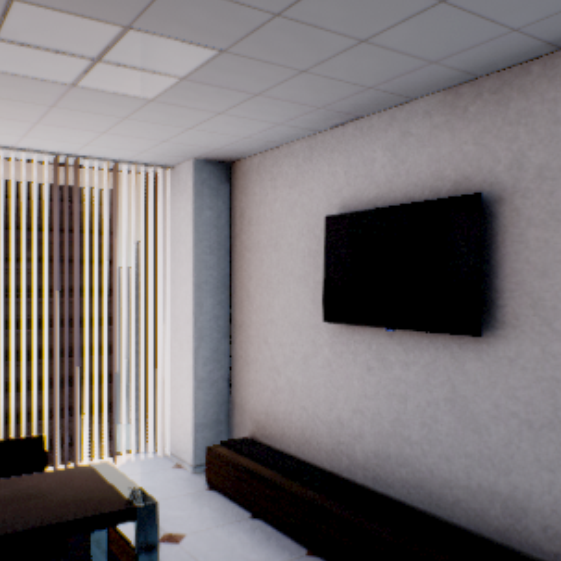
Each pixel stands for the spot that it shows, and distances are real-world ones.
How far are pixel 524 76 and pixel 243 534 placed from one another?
3.51 m

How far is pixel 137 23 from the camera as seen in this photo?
107 inches

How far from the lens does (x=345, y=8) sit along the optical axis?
2.56m

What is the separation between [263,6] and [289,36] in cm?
32

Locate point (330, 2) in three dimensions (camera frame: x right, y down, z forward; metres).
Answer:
(0.21, -1.17, 2.51)

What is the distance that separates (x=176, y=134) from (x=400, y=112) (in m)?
1.82

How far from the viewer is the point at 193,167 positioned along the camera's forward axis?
570 cm

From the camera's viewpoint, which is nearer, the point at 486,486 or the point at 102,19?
the point at 102,19

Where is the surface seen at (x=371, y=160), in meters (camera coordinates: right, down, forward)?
(0.64, -0.85, 4.18)

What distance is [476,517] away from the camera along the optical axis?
341cm

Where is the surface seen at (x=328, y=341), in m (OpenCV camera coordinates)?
(0.37, 0.48, 4.58)

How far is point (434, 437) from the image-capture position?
368 centimetres

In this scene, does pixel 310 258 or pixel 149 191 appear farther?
pixel 149 191

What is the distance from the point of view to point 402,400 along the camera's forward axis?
3.91m

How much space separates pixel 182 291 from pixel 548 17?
4126mm

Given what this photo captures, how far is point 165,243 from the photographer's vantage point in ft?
20.5

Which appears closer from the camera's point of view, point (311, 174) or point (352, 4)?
point (352, 4)

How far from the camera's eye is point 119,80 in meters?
3.50

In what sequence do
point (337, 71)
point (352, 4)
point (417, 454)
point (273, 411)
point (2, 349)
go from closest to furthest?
point (352, 4) < point (337, 71) < point (417, 454) < point (273, 411) < point (2, 349)

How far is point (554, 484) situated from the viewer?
301 centimetres

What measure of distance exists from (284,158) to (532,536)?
339cm

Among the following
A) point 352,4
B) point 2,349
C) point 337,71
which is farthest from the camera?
point 2,349

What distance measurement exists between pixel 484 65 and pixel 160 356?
14.5ft
